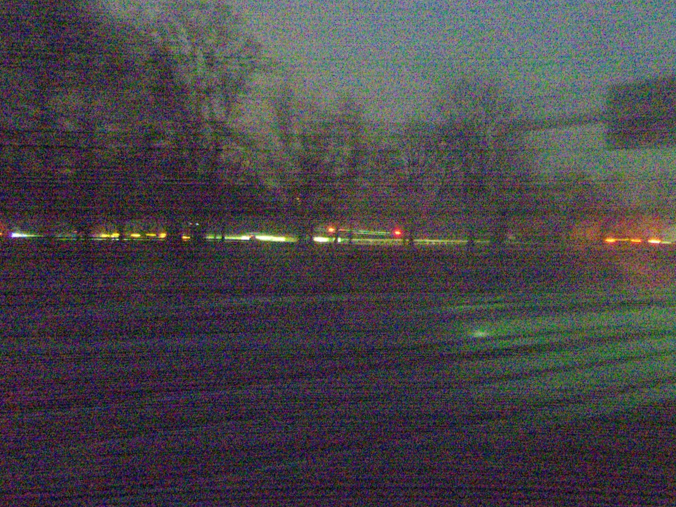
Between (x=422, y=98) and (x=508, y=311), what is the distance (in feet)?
3.96

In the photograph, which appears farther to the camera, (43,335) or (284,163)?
(284,163)

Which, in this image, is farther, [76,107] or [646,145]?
[646,145]

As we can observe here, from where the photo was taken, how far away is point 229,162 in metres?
26.1

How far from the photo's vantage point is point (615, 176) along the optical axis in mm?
72183

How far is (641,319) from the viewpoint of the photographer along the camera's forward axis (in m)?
3.11

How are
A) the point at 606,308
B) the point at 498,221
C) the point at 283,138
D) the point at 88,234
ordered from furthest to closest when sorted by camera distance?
the point at 88,234 → the point at 283,138 → the point at 498,221 → the point at 606,308

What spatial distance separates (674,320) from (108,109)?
66.6 ft

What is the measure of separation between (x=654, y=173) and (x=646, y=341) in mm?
66204

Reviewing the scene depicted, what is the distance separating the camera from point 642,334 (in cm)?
314

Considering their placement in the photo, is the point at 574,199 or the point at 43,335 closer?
the point at 43,335

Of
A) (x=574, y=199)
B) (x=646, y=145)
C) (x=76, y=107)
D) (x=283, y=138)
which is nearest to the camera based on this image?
(x=76, y=107)

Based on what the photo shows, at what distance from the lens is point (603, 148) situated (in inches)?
757

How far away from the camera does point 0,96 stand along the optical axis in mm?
18574

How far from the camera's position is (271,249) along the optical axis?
50205mm

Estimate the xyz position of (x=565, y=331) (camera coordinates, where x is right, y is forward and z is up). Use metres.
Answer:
(1.32, 2.83, -0.44)

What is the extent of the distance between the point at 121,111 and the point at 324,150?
8.36 m

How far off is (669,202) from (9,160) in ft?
208

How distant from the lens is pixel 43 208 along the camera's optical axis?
2053 cm

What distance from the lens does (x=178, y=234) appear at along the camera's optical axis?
4761cm

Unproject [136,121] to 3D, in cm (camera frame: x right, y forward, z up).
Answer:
(-759, 2004, 482)

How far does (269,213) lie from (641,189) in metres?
51.0

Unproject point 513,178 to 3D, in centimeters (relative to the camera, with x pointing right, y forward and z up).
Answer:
(1392, 3897, 572)
